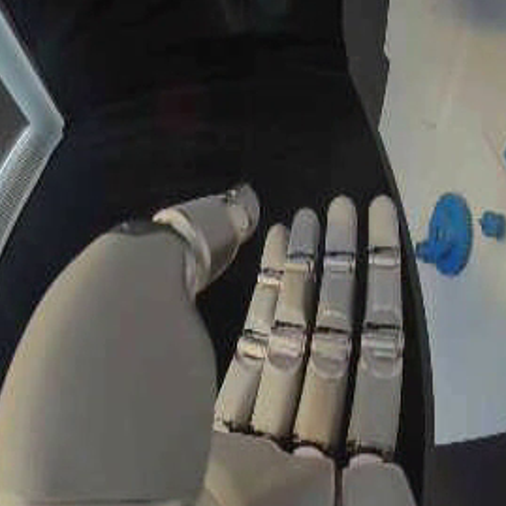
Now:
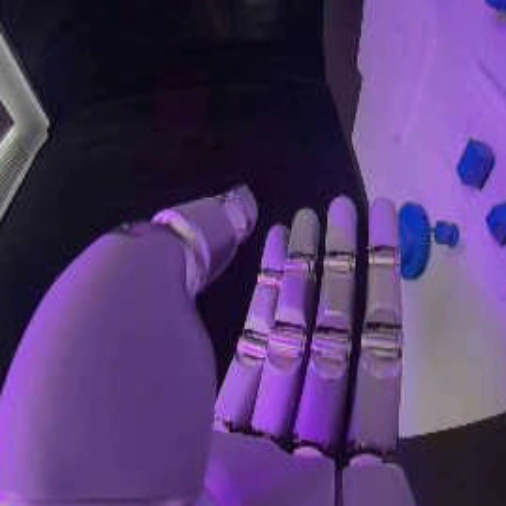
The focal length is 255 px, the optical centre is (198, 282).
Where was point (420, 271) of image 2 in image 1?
[462, 266]
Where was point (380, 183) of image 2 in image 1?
[414, 175]
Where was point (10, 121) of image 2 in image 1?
[25, 121]
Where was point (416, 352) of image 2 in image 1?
[456, 354]
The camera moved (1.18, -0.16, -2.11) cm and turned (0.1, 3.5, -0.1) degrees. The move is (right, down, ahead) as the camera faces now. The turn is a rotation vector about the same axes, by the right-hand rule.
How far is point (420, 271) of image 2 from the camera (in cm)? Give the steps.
Match in image 1: (462, 266)
Lens distortion: too large to triangulate
Depth by eye ≈ 18.7 cm
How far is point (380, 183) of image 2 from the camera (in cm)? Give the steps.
Match in image 1: (414, 175)
Lens distortion: too large to triangulate
Depth by eye ≈ 27.3 cm
